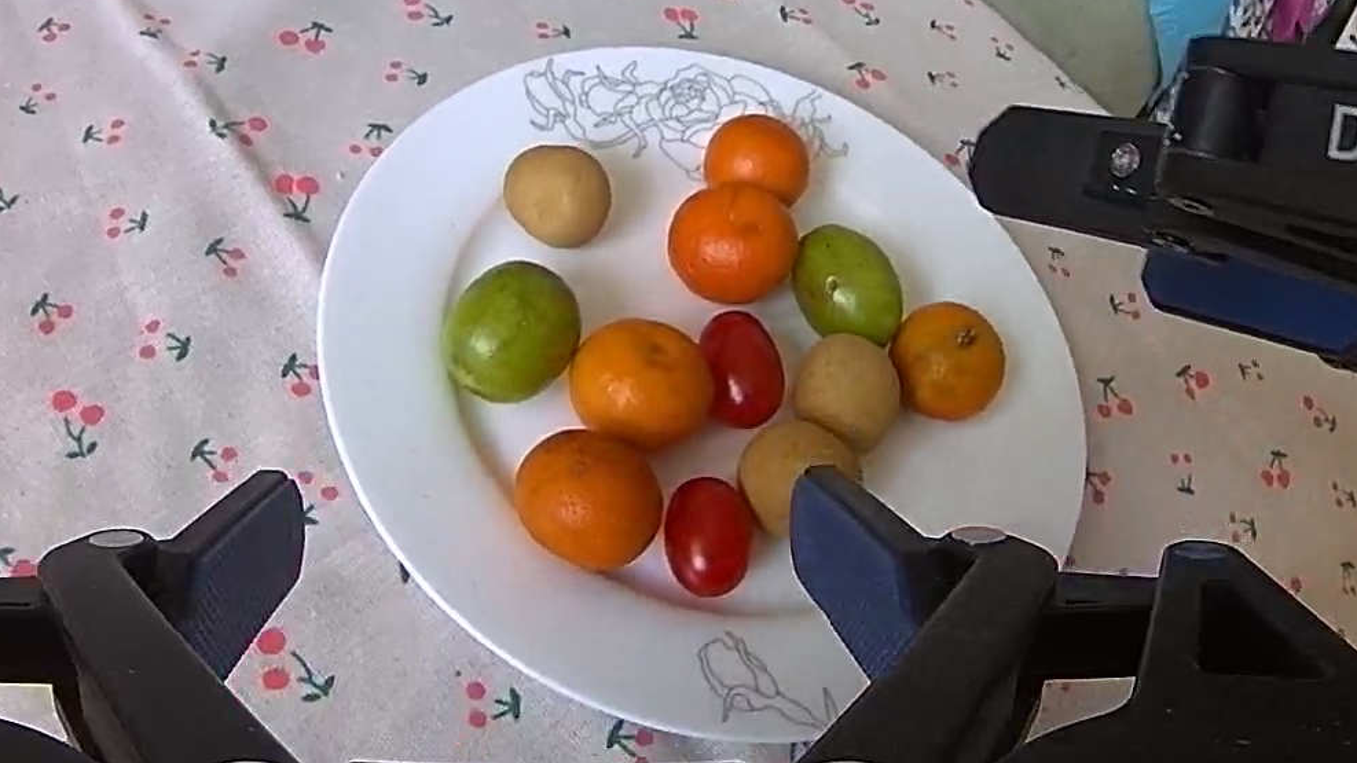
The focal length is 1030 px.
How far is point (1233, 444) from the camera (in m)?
0.28
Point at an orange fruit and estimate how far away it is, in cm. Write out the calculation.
Location: (589, 496)
Edges: (520, 464), (656, 532)
Span in the image = sqrt((656 - 520)^2 + (532 - 464)^2) = 152 px
Actual span ≈ 3.1 cm
Distance = focal length * actual span / span in the image = 1030 * 3.1 / 152 = 21.0 cm
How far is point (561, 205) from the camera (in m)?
0.26
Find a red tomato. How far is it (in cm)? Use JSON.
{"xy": [711, 523], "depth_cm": 21.3}
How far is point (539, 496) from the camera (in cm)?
20.4
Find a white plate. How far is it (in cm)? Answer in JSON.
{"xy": [749, 664], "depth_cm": 20.2}
